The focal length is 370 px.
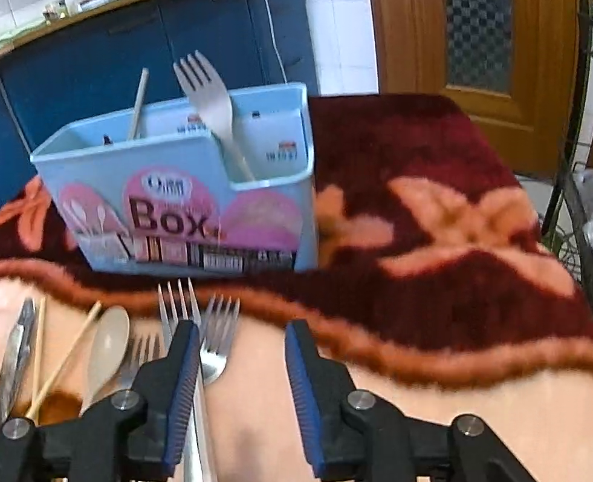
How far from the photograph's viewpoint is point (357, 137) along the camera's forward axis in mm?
383

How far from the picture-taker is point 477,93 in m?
1.197

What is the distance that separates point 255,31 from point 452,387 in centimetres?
127.0

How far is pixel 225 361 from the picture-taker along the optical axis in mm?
193

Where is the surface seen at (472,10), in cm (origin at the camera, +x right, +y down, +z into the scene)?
(65.3, -78.8, 101.3)

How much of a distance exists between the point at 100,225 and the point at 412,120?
1.142ft

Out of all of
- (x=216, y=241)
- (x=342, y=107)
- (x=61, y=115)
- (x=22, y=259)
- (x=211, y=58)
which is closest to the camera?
(x=216, y=241)

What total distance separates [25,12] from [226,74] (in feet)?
2.485

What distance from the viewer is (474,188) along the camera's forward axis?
0.954ft

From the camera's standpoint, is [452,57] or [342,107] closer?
[342,107]

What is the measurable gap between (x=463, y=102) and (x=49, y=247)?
1.400 meters

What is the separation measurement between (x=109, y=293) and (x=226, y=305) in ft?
0.310

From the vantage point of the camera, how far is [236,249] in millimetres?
237

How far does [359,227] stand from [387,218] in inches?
0.92

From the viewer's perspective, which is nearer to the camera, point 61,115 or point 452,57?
point 61,115

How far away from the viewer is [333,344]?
0.198 metres

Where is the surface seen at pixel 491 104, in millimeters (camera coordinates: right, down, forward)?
(757, -501, 1198)

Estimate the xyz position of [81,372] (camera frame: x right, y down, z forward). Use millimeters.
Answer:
(-131, 84, 192)

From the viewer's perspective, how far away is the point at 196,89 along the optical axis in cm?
22.5

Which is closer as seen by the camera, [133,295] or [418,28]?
[133,295]

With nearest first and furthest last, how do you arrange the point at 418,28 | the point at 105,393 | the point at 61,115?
1. the point at 105,393
2. the point at 61,115
3. the point at 418,28

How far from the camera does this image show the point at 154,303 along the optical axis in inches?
9.09

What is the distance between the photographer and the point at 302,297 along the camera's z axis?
22.7 centimetres
